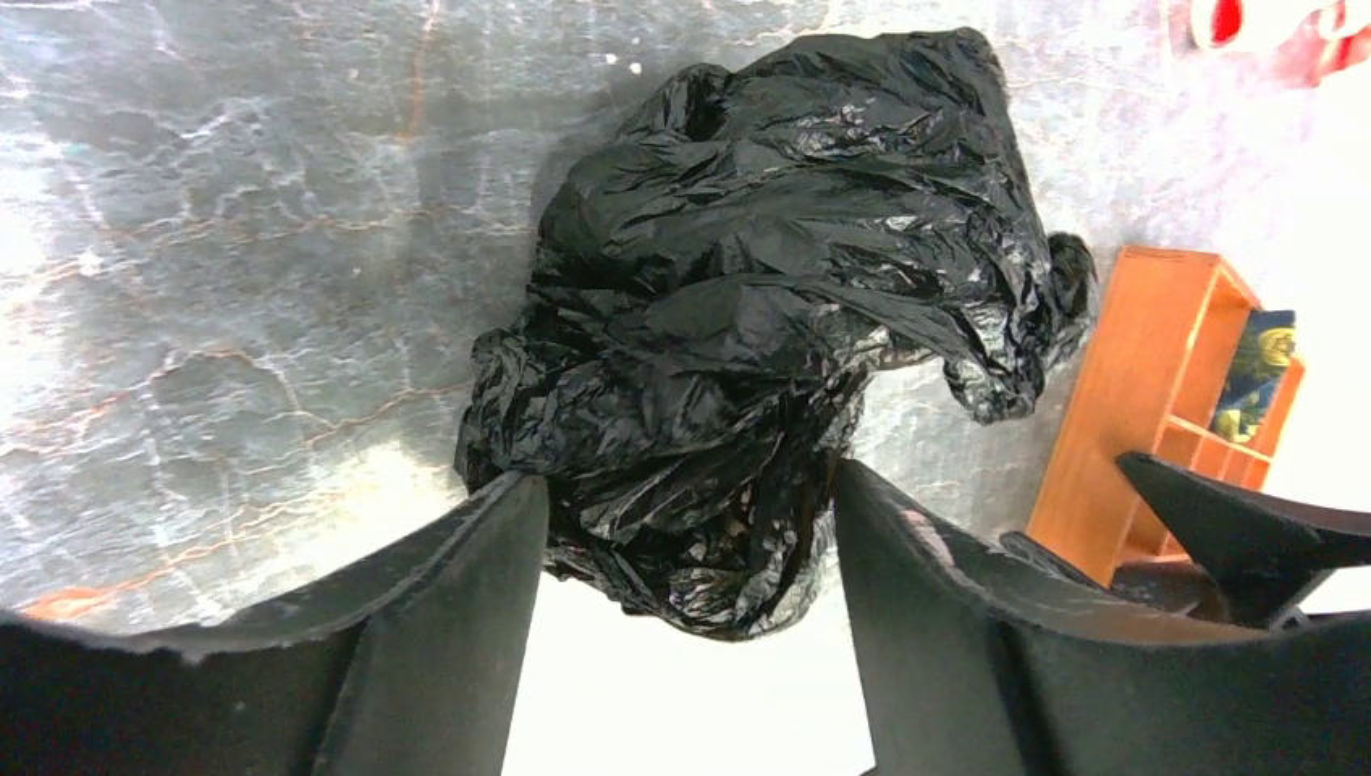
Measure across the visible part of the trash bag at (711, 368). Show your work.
Real span ≈ 13.1 cm
Edge pixels: (550, 514), (1006, 105)
Apparent span = sqrt((1006 - 550)^2 + (514 - 105)^2) = 613 px
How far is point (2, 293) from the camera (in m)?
0.114
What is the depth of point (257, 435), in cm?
14.4
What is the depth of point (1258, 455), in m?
0.526
